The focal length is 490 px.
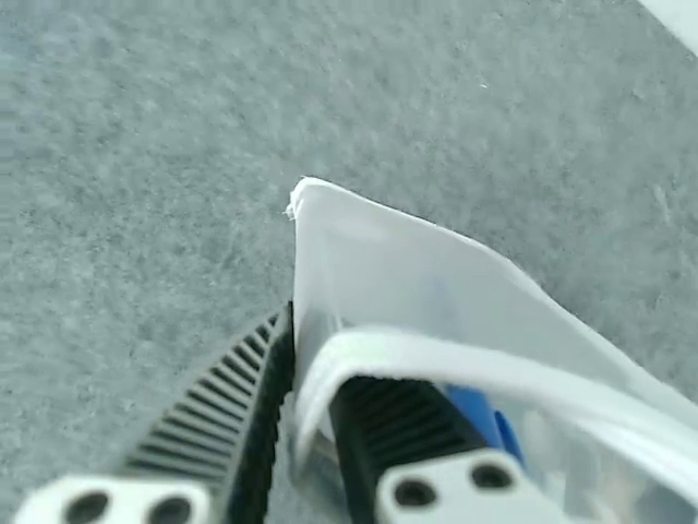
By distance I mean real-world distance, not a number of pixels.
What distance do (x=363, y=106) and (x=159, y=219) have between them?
15.1 centimetres

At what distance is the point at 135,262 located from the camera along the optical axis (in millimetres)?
280

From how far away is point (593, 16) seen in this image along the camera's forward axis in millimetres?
389

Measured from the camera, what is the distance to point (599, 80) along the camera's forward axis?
1.232 ft

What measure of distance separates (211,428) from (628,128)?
1.276 feet

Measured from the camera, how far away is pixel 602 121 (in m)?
0.37

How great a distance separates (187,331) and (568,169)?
27.8cm

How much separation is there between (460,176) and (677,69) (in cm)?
21.9

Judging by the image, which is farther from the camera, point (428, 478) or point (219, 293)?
point (219, 293)

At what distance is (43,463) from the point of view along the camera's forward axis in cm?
24.8

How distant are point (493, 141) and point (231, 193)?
0.600ft

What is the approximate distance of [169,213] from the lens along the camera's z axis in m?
0.29

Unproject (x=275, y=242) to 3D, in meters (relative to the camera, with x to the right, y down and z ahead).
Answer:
(-0.045, -0.013, 0.298)

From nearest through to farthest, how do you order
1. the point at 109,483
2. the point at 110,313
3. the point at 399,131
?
the point at 109,483 → the point at 110,313 → the point at 399,131

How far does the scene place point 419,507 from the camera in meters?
0.07

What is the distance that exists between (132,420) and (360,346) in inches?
8.00

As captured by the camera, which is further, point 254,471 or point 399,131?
point 399,131

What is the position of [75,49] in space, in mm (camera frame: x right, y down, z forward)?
(-168, -131, 303)

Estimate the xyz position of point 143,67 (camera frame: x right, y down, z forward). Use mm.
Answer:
(-129, -123, 308)

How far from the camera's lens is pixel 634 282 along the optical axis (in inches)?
13.36

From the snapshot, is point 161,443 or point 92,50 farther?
point 92,50

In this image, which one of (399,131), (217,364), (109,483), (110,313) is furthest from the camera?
(399,131)

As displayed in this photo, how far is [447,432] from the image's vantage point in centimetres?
8.6
